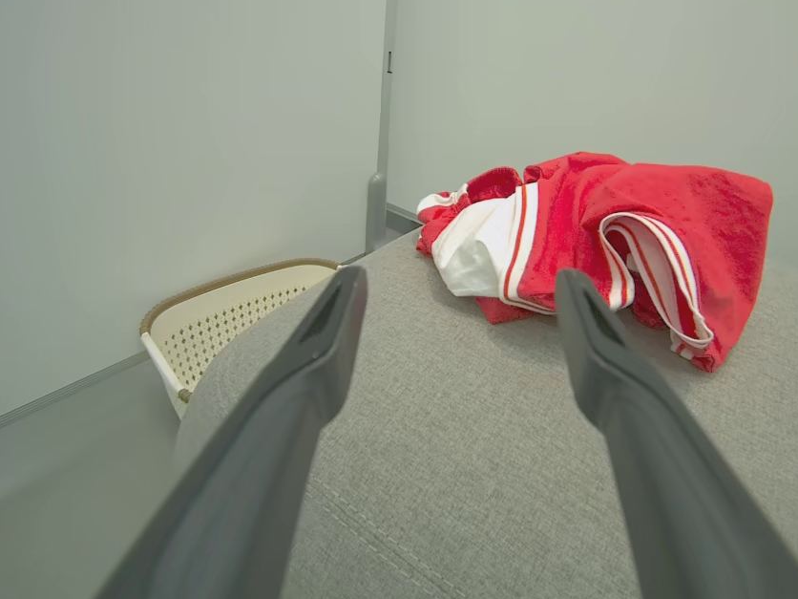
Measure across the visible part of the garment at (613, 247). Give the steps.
Actual size ≈ 27.6 cm
Edge pixels: (420, 204), (760, 280)
Size in pixels = √((760 - 420)² + (280 - 204)²) = 348 px
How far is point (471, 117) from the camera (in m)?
0.95
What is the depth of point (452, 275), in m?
0.32
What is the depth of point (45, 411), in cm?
55.3
